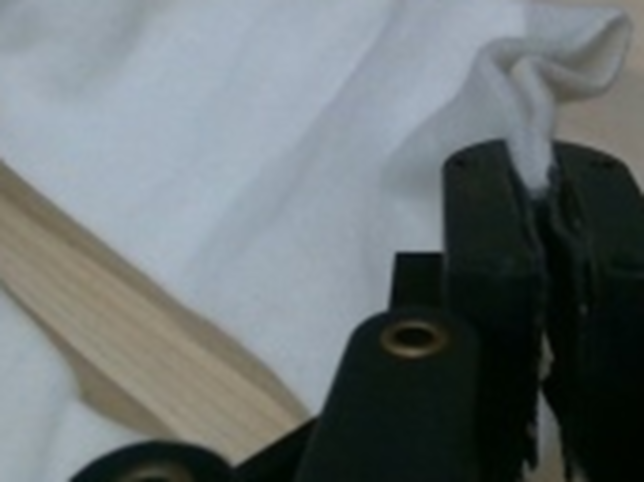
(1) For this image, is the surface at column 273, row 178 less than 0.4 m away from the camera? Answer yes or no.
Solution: Yes.
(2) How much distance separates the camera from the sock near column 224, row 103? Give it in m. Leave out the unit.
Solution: 0.19
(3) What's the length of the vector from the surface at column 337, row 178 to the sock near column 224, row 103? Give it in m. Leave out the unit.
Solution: 0.04
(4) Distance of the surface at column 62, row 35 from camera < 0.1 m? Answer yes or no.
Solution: No.
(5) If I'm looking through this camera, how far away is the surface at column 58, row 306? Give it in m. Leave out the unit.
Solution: 0.19
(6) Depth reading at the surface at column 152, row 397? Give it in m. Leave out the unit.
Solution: 0.17
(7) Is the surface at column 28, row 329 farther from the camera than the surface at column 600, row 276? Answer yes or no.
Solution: Yes.
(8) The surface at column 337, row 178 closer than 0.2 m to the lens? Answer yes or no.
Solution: Yes.
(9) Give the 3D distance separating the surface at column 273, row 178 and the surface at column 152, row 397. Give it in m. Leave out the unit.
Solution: 0.05
